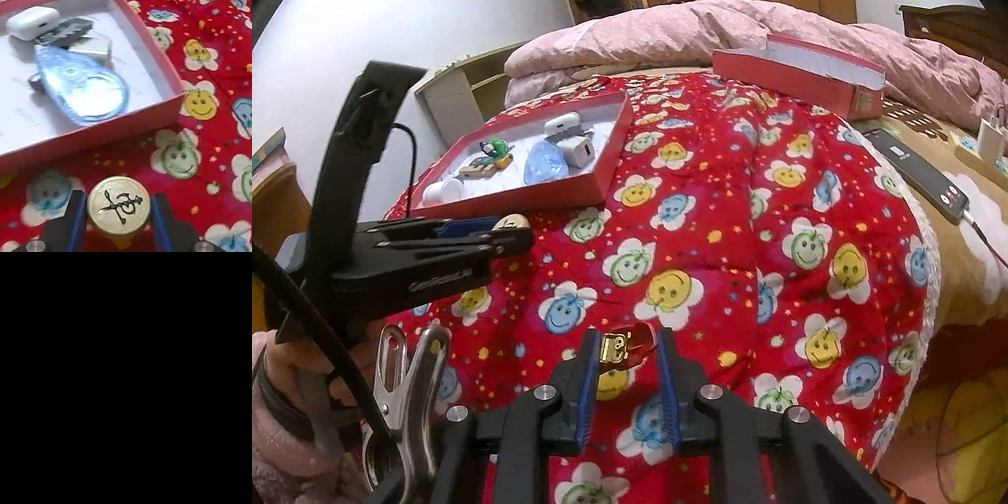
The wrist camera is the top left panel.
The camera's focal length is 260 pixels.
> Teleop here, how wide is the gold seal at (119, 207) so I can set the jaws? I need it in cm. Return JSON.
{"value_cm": 3.0}
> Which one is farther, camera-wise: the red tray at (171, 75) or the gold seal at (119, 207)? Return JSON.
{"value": "red tray"}
